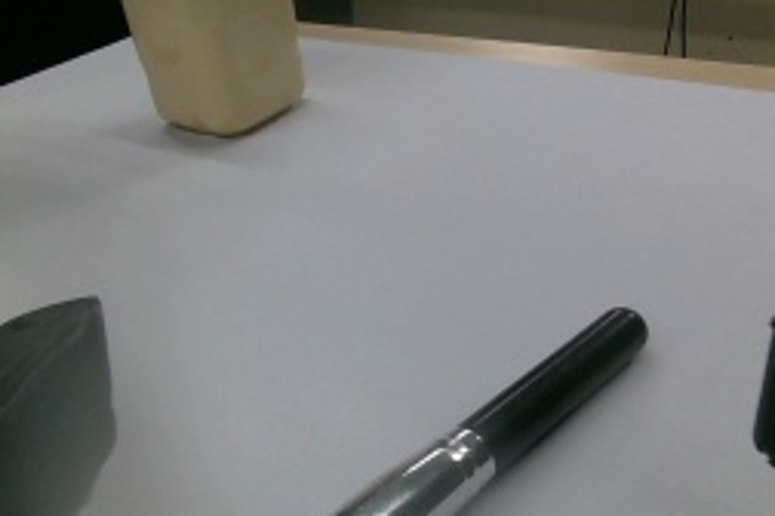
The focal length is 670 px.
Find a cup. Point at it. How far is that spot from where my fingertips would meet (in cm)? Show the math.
Where the fingertips would meet: at (423, 314), depth ≈ 11.2 cm
Cup: at (216, 23), depth ≈ 37.0 cm
Forward = object depth − fingertip depth = 37.0 − 11.2 = 25.8 cm
Right of the fingertips ≈ -9.4 cm
Down from the fingertips ≈ -14.7 cm
Distance = √(forward² + right² + down²) = √(25.8² + (-9.4)² + (-14.7)²) = 31.1 cm
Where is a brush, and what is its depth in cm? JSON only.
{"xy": [490, 440], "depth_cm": 18.2}
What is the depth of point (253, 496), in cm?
19.4
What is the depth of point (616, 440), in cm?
19.4
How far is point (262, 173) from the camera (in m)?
0.368
